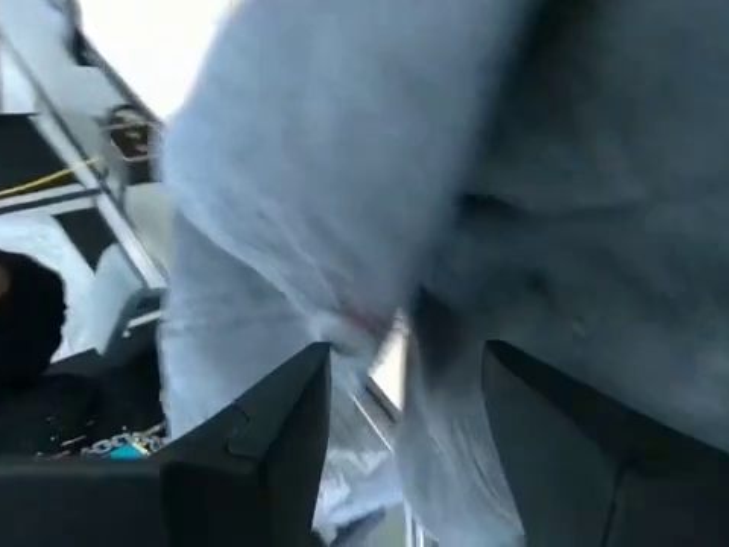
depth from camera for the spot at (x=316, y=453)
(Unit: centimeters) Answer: 9 cm or so.
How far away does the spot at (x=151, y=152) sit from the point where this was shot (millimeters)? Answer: 390 mm.
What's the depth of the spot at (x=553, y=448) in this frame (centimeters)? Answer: It's roughly 7 cm from the lens.
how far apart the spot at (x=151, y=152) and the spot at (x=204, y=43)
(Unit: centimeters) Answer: My estimate is 10 cm.
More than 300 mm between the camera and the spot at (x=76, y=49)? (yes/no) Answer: yes
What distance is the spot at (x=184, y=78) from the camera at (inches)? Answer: About 15 in.
